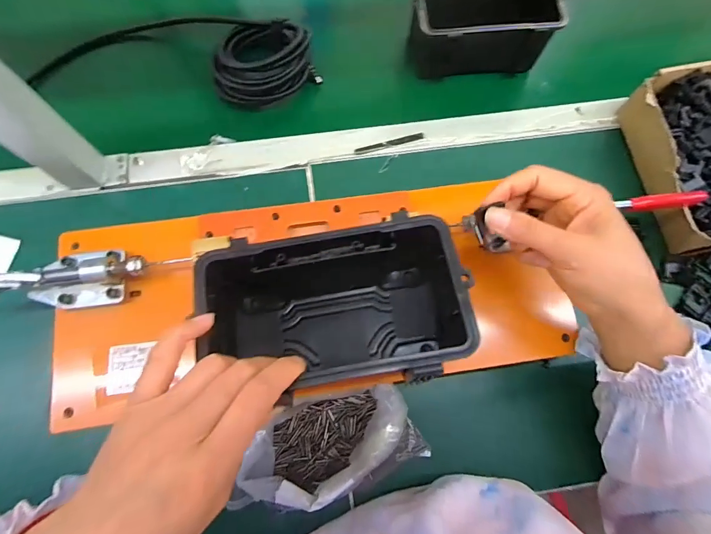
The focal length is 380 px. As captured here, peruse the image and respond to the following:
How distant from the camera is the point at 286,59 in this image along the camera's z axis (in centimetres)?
47.7

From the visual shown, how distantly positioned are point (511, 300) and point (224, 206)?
1.145ft

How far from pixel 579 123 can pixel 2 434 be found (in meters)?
0.767

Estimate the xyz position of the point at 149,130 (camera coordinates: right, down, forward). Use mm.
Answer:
(-344, -228, 638)

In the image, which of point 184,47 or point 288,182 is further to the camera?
point 184,47

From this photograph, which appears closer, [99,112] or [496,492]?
[496,492]

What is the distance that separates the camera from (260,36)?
1.637ft

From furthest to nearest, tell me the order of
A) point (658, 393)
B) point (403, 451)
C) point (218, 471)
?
point (403, 451) > point (658, 393) > point (218, 471)

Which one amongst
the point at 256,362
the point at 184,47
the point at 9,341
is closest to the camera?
the point at 256,362

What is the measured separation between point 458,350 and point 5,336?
49.0 centimetres

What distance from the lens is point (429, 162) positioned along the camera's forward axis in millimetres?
483

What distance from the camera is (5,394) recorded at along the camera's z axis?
42.0cm

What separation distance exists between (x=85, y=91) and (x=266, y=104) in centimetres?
26.0

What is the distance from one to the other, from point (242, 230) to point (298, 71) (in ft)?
0.838

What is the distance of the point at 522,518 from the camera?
284 mm

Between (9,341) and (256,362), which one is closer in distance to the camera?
(256,362)

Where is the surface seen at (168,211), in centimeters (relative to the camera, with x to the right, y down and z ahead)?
(-23.3, -6.9, 47.7)

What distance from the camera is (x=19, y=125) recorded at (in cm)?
35.7

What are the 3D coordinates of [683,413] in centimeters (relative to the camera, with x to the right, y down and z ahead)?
(24.7, 11.0, 28.8)

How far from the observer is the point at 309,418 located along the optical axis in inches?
15.45

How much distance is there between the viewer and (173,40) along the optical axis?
61.3cm

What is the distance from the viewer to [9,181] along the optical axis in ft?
1.492

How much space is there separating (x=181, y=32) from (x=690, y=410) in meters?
0.789
